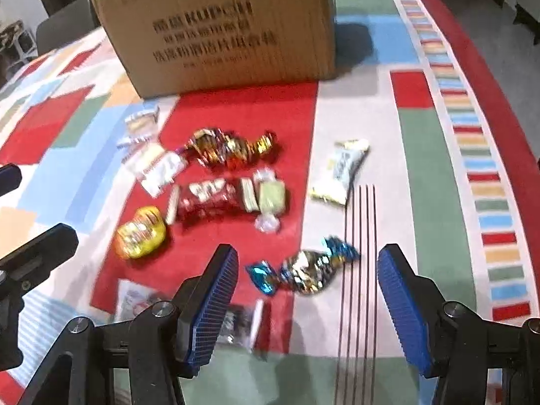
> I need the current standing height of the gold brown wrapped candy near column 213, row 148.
Approx. 1.9 centimetres
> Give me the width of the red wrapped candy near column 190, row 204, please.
Approx. 2.7 centimetres
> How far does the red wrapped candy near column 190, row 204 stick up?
Approx. 1.9 centimetres
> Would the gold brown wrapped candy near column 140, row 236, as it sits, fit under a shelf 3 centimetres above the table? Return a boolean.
True
